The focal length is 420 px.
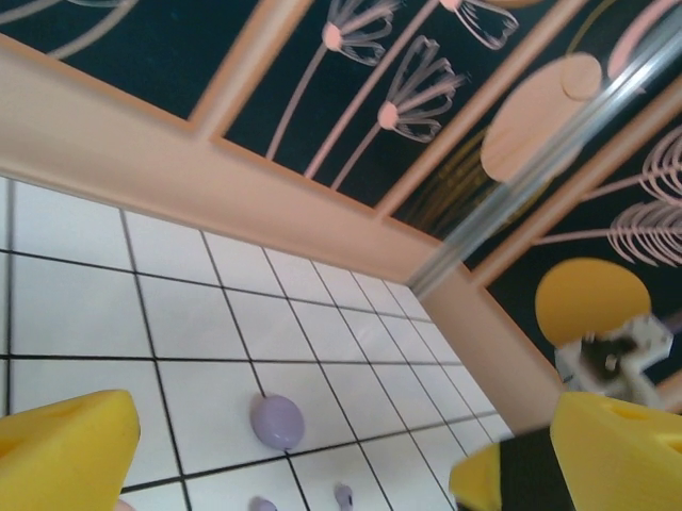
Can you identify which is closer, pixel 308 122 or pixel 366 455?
pixel 366 455

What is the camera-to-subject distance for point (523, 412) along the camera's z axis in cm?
76.9

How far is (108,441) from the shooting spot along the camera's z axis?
0.269 ft

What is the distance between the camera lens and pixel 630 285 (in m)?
0.71

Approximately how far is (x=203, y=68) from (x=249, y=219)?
0.22m

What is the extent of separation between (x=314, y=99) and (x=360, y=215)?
24.2 cm

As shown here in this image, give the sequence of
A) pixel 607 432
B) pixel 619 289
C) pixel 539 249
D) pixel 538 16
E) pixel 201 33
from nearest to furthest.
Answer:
pixel 607 432, pixel 201 33, pixel 538 16, pixel 619 289, pixel 539 249

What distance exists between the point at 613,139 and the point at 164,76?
2.492 feet

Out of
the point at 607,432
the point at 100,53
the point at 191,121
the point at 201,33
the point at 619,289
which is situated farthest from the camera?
the point at 619,289

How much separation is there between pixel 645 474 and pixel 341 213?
63.5cm

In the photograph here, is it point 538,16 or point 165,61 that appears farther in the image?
point 538,16

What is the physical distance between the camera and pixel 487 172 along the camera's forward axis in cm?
79.8

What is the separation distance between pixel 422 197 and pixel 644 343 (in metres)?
0.55

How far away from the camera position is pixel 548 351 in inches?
30.21

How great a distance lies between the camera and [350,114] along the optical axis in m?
0.56

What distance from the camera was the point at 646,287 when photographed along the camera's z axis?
2.266 ft

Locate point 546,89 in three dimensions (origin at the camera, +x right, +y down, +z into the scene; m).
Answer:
(0.347, -0.282, 0.700)

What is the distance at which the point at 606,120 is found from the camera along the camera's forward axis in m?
0.78

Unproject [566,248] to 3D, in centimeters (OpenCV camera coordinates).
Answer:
(42.5, -1.7, 78.3)

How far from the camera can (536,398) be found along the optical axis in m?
0.76

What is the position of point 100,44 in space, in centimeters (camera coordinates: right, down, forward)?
(-21.7, -19.4, 37.9)

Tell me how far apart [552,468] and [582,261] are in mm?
666

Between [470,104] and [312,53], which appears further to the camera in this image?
[470,104]
